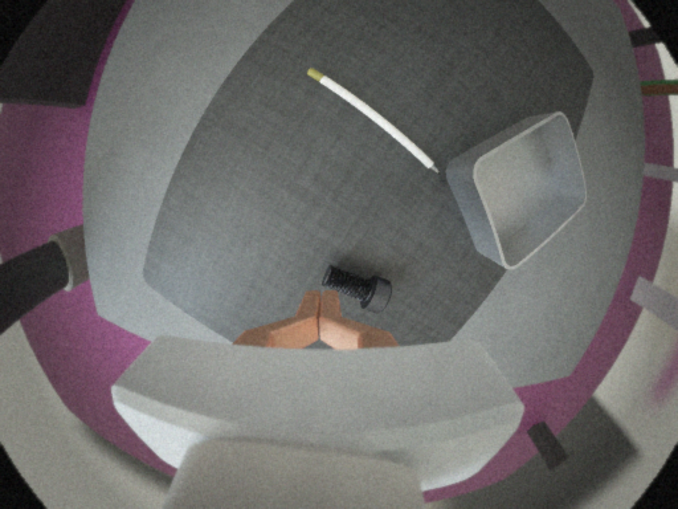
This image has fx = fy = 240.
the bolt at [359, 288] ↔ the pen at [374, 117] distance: 5 in
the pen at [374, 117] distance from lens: 7 in
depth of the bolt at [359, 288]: 8 in
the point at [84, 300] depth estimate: 38 in
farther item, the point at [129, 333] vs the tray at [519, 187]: the point at [129, 333]
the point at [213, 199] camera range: 7 in
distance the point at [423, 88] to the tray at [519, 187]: 5 in
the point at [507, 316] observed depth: 10 in
